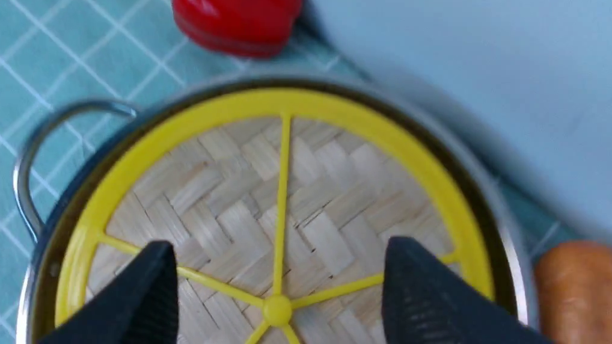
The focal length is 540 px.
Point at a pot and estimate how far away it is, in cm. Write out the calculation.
Pixel: (185, 182)
Edge pixels: (272, 75), (276, 294)
Size in pixels = √((276 − 272)² + (294 − 75)²) = 219 px
Actual size ≈ 11.6 cm
Distance from the camera = focal length × actual size / size in pixels = 540 × 11.6 / 219 = 28.6 cm
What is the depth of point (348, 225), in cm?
26.0
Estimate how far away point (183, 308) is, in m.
0.257
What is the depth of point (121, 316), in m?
0.084
